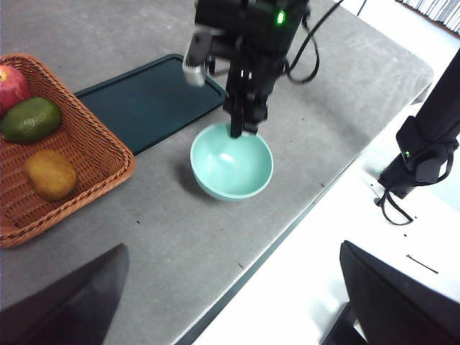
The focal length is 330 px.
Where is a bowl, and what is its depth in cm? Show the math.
Position in the image: (231, 162)
Edges: (190, 148), (270, 179)
Apparent size = sqrt((270 - 190)^2 + (179 - 148)^2) = 86 px
Actual size ≈ 12.8 cm
Distance = focal length * actual size / apparent size = 330 * 12.8 / 86 = 49.1 cm
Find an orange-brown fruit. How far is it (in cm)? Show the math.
Position in the image: (49, 175)
Edges: (36, 152), (65, 196)
Apparent size = sqrt((65 - 36)^2 + (196 - 152)^2) = 53 px
Actual size ≈ 6.8 cm
Distance = focal length * actual size / apparent size = 330 * 6.8 / 53 = 42.3 cm
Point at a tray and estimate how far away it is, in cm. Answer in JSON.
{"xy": [144, 100], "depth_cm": 60.3}
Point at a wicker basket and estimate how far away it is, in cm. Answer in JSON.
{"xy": [108, 154], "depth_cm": 46.9}
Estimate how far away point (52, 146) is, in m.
0.494
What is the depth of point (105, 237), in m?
0.445
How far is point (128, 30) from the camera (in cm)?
71.4
